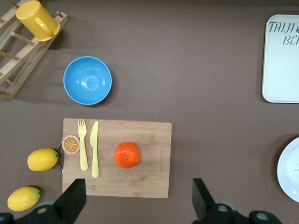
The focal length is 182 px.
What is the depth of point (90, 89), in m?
0.546
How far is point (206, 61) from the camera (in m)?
0.559
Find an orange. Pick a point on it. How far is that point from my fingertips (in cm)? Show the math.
Where the fingertips would meet: pixel (139, 182), depth ~ 16.4 cm
Orange: pixel (127, 154), depth ~ 49.8 cm
Forward = object depth - fingertip depth = 49.8 - 16.4 = 33.4 cm
Right of the fingertips ~ -5.5 cm
Down from the fingertips ~ 5.0 cm
Straight-line distance = sqrt(forward**2 + right**2 + down**2) = sqrt(33.4**2 + (-5.5)**2 + 5.0**2) = 34.2 cm
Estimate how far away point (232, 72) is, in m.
0.562
